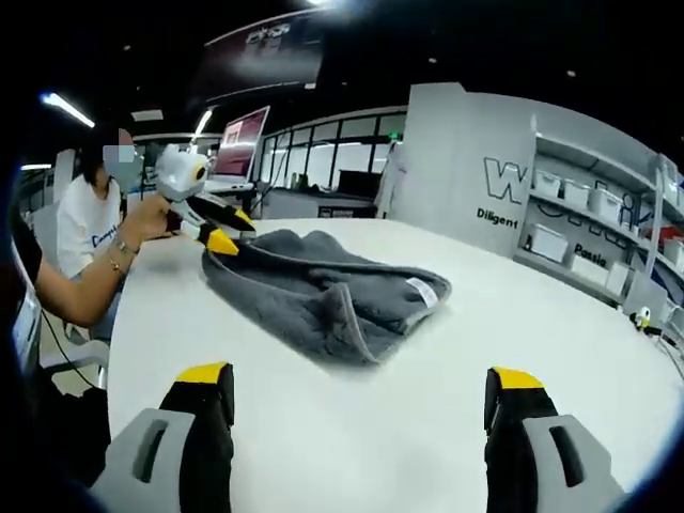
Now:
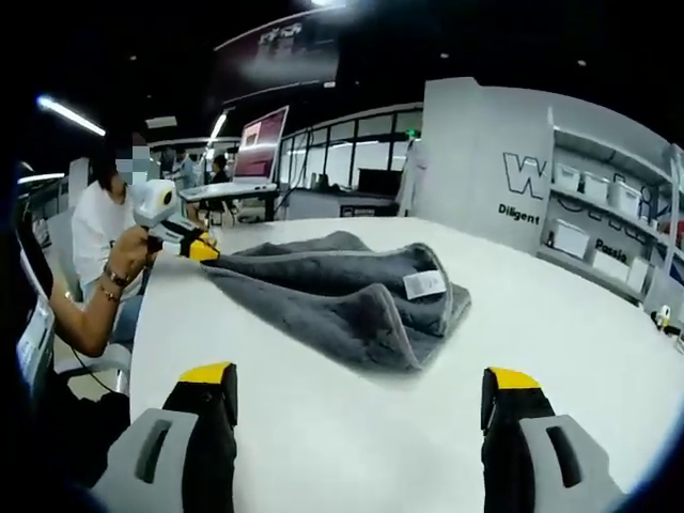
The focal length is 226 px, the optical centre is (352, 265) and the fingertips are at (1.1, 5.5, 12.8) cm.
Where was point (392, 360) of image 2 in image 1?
[347, 353]
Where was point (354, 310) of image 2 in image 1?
[321, 306]
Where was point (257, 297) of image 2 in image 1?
[234, 290]
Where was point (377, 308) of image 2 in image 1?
[336, 304]
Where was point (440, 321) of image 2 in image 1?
[403, 319]
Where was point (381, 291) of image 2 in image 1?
[342, 289]
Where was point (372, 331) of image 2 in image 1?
[330, 325]
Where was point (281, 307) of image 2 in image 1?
[256, 300]
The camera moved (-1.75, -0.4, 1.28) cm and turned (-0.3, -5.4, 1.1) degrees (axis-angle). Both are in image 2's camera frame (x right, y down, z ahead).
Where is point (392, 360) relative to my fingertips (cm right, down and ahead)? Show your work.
In image 1: (347, 353)
Lens distortion: too large to triangulate
Depth ≈ 18.0 cm
Right of the camera ≈ 3.5 cm
Down from the camera ≈ 8.2 cm
Offset = (right, down, depth) - fingertips = (3.5, 8.2, 18.0) - (1.1, 5.5, 12.8) = (2.4, 2.7, 5.2) cm
If I closed now, would that point be between the fingertips? no
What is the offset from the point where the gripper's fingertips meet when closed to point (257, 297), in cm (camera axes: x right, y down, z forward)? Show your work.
In image 1: (234, 290)
Lens distortion: small
Without the rotation = (234, 290) rotated by (0.3, 5.4, -1.1) degrees = (260, 290)
Parallax in y = 290 - 297 = -7 px, too small to triangulate
Depth ≈ 26.2 cm
Right of the camera ≈ -11.9 cm
Down from the camera ≈ 4.0 cm
Offset = (right, down, depth) - fingertips = (-11.9, 4.0, 26.2) - (1.1, 5.5, 12.8) = (-13.0, -1.5, 13.4) cm
If I closed now, would that point be between the fingertips? no
